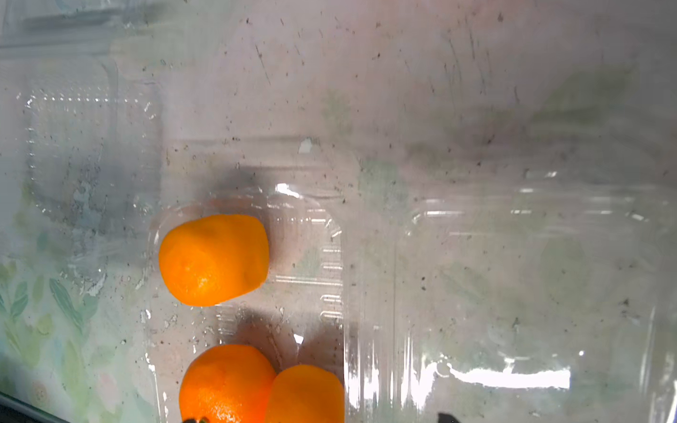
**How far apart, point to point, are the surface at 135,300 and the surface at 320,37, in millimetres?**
281

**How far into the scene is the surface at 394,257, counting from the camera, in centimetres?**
23.4

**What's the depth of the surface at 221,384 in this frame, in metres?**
0.207

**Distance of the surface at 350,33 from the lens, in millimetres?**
240

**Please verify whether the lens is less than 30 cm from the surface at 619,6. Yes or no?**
Yes.

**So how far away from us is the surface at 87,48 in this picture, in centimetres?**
30.5

